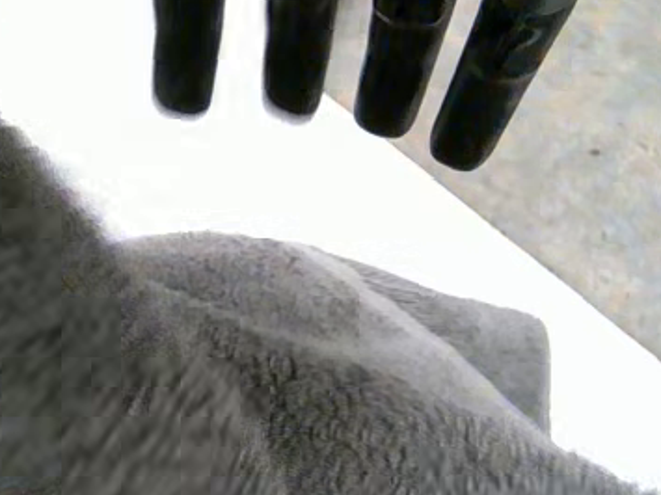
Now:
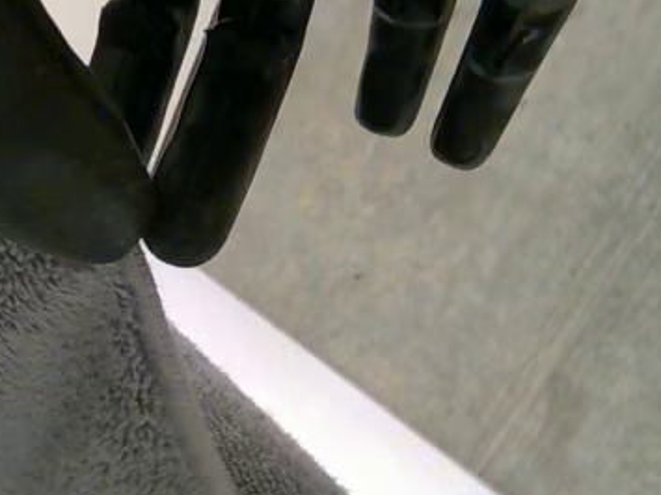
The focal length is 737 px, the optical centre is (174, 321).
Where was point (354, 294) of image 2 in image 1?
[588, 175]
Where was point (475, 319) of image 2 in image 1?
out of view
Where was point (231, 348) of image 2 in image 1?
[428, 224]
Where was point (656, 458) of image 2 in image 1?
out of view
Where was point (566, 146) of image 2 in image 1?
out of view
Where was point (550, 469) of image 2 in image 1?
out of view
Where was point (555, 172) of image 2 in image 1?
out of view
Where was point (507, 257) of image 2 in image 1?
out of view
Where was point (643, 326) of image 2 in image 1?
out of view
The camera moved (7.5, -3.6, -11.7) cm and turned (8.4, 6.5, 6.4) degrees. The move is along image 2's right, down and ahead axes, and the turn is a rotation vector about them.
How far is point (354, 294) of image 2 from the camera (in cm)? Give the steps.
Same point in image 1: (588, 175)
Lens distortion: small
With the camera's turn undone = (588, 175) rotated by (-8.4, -6.5, -6.4) degrees = (466, 252)
Parallax in x = 466 - 354 = 112 px
Pixels from centre = 466 - 174 = 292 px
Depth = (focal length * move right - pixels from centre * move ahead) / parallax = (737 * 7.5 - 292 * (-11.7)) / 112 = (5527.5 - (-3416.4)) / 112 = 8943.9 / 112 = 79.9 cm
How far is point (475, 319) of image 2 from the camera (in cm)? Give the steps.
Same point in image 1: out of view, so can't triangulate
Depth by eye: about 68.8 cm
